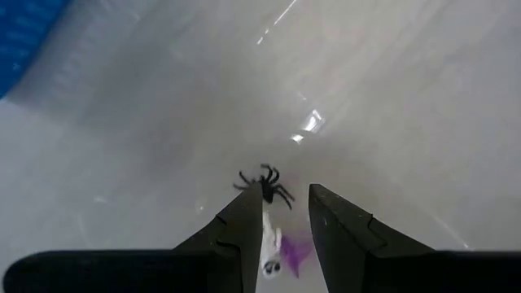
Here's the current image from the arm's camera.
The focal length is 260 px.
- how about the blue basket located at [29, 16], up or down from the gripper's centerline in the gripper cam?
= up
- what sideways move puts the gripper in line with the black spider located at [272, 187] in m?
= left 0.005
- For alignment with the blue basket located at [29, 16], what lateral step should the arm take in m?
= left 0.105
